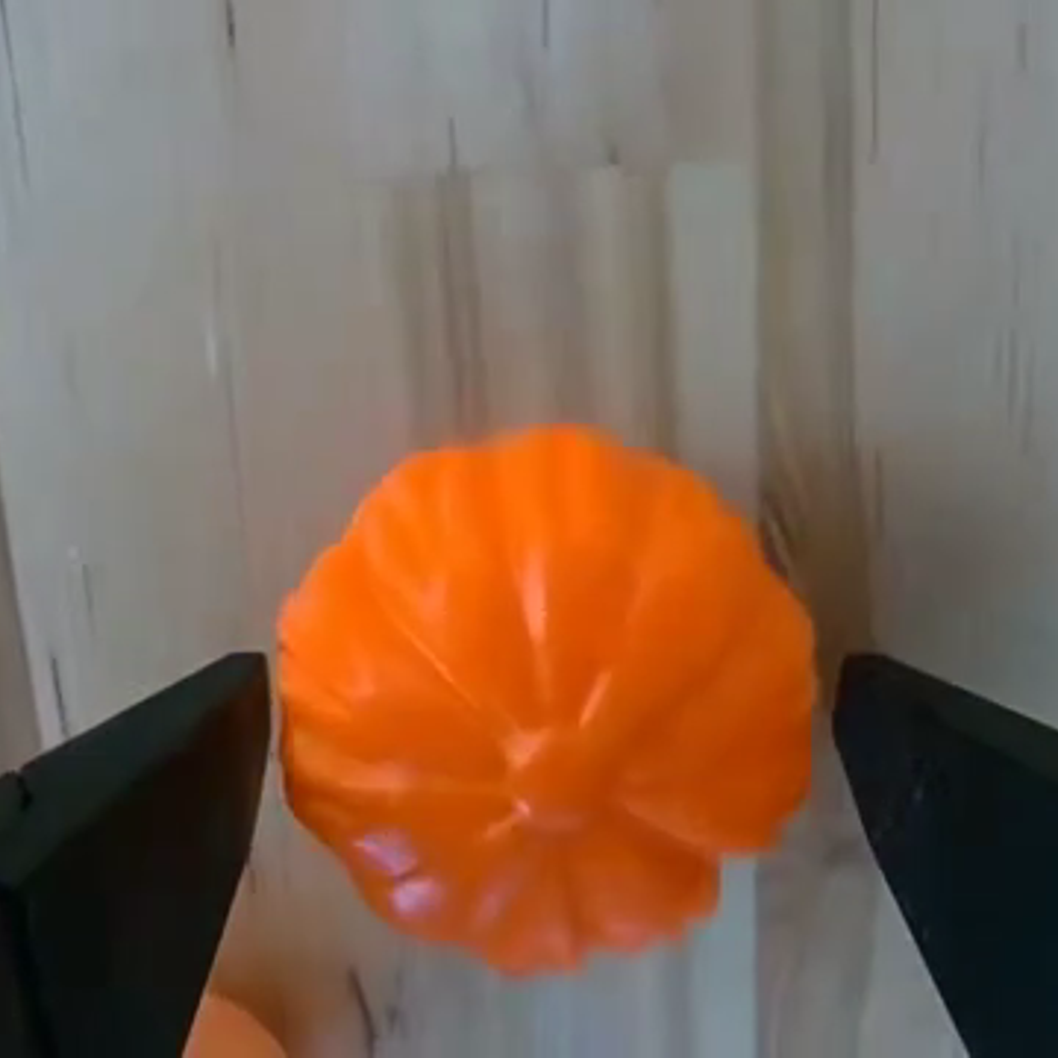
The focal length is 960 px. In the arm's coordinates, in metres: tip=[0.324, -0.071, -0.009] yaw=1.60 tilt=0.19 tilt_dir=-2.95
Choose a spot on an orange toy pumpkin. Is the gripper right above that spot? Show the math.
Orange toy pumpkin: at (551, 642)
Where the gripper would land: (577, 704)
Error right in the image ≈ -0.005 m
Error up in the image ≈ 0.016 m
Image right, in the arm's axes = (cos(yaw), sin(yaw)) = (cos(1.60), sin(1.60)) = (-0.029, 1.000)
Image up, in the arm's axes = (-sin(yaw), cos(yaw)) = (-1.000, -0.029)
Move = error right × image right + error up × image up = -0.005 × (-0.029, 1.000) + 0.016 × (-1.000, -0.029) = (-0.016, -0.005) m
Goal = tip + move = (0.324, -0.071) + (-0.016, -0.005) = (0.308, -0.076) m
Distance to move = √((-0.016)² + (-0.005)²) = 0.017 m
Lined up (within 0.02 m)? 0.017 < 0.02, so yes
